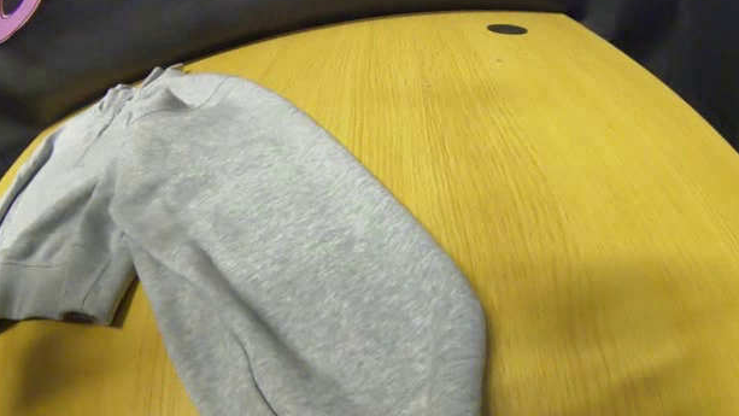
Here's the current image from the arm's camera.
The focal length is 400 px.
- Estimate the distance from the camera to point (194, 113).
- 370 millimeters
- Estimate the distance from the camera to point (637, 175).
- 231 millimeters
- Estimate the distance from the camera to the sleeve seen at (306, 297).
- 189 millimeters
- Estimate the distance from the camera to point (123, 255).
- 232 millimeters
- Estimate the distance from the camera to point (585, 59).
- 396 millimeters
- Estimate the distance from the camera to point (468, 101).
- 340 millimeters
- When you look at this photo, can you tell me which of the two, point (456, 64) or point (498, 338), is positioned farther away from the camera that took it?
- point (456, 64)
- Q: distance between point (498, 338) and the sleeve seen at (306, 297)?
- 97 millimeters
